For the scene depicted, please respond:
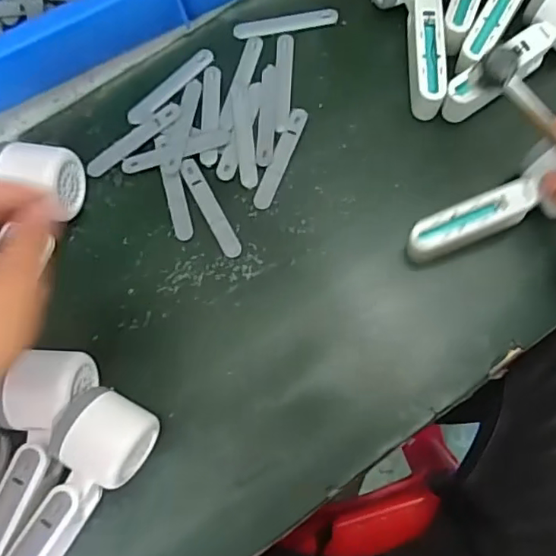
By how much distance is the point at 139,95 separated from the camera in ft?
1.69

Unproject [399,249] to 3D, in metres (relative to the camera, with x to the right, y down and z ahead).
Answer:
(0.105, -0.023, 0.456)

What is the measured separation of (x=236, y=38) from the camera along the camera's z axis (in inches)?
20.36

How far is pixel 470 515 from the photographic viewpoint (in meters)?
0.48

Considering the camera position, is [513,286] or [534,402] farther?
[534,402]

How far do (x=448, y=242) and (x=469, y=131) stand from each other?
11.8 centimetres

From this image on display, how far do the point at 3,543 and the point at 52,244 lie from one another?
22.9 cm

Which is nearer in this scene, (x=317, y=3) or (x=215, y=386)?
(x=215, y=386)

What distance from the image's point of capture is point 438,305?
440 mm

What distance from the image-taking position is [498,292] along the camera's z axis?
432mm

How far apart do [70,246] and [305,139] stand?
0.729 ft

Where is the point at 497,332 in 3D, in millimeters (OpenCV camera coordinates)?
(181, 45, 424)

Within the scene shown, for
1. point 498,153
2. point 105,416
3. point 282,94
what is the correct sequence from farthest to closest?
1. point 282,94
2. point 498,153
3. point 105,416

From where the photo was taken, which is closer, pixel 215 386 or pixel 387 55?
pixel 215 386

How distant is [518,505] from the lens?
46.7 centimetres

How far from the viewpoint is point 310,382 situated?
1.436 feet

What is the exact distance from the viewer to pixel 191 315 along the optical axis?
466mm

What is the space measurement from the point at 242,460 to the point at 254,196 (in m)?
0.22

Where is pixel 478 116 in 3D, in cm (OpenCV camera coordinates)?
(17.8, -14.1, 46.6)

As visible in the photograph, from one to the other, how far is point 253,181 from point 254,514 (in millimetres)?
274

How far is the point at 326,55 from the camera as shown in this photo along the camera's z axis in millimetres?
504

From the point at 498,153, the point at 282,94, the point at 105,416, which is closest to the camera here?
the point at 105,416

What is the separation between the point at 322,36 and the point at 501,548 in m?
0.48
